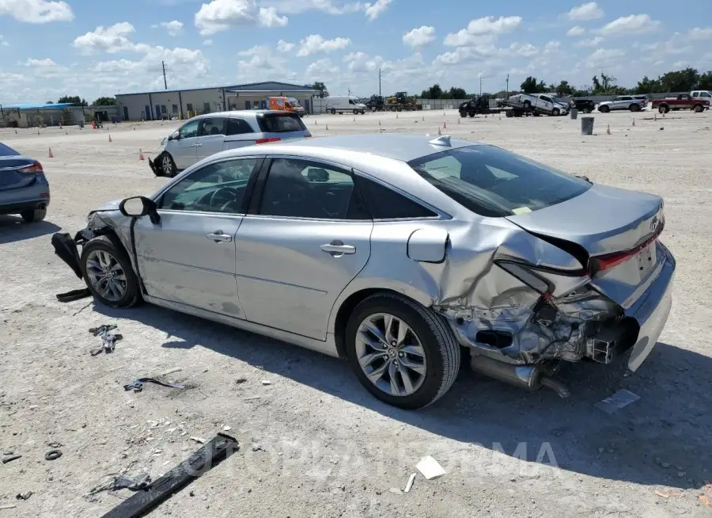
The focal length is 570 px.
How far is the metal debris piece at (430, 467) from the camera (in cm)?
302.3
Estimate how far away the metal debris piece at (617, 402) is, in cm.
353.1
